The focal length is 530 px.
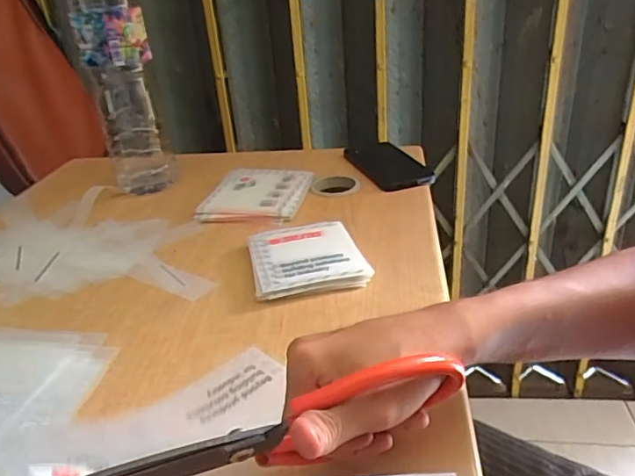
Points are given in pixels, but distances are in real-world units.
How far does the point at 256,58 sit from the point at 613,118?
2.403 feet

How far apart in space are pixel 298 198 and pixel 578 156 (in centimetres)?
72.8

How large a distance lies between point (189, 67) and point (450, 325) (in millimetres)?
975

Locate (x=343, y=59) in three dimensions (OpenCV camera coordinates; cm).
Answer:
(5.5, -37.5, 110.5)

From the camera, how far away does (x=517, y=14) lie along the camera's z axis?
0.99 m

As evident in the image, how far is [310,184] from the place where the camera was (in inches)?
26.92

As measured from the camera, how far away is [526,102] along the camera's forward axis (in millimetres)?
1066

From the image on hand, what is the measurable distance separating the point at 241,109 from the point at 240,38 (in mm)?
144

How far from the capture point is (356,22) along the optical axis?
3.651 feet

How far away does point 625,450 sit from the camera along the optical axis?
46.65 inches

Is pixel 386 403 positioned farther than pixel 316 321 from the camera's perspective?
No

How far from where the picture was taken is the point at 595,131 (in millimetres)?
1070

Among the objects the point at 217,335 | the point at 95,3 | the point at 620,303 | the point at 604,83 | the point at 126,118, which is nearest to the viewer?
the point at 620,303

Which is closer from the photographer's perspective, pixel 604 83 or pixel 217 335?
pixel 217 335

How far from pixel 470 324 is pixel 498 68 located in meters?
0.93

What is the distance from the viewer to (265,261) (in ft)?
1.67

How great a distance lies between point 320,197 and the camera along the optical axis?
0.66m

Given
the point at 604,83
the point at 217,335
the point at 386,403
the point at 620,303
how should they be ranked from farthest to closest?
1. the point at 604,83
2. the point at 217,335
3. the point at 620,303
4. the point at 386,403

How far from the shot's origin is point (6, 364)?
1.370 feet

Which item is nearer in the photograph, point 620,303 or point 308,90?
point 620,303

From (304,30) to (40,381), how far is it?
0.82 meters

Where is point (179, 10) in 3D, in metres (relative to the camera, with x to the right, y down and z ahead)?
(-0.271, -0.448, 1.034)

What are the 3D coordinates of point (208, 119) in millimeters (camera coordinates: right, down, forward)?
(-242, -265, 1173)
